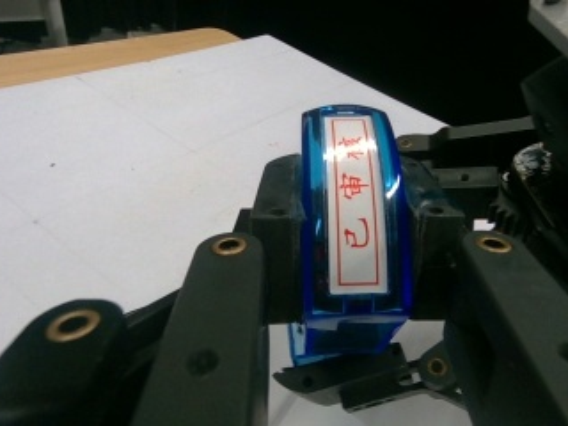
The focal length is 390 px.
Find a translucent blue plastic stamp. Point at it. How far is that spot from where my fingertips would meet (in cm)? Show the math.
Where the fingertips would meet: pixel (338, 196), depth ~ 10.8 cm
Translucent blue plastic stamp: pixel (355, 235), depth ~ 8.7 cm
Ahead = object depth - fingertip depth = 8.7 - 10.8 = -2.1 cm
Right of the fingertips ~ 0.3 cm
Down from the fingertips ~ 1.0 cm
Distance = sqrt(ahead**2 + right**2 + down**2) = sqrt((-2.1)**2 + 0.3**2 + 1.0**2) = 2.3 cm
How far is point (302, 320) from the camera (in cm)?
8.7
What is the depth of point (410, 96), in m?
0.76
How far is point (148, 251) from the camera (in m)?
0.23
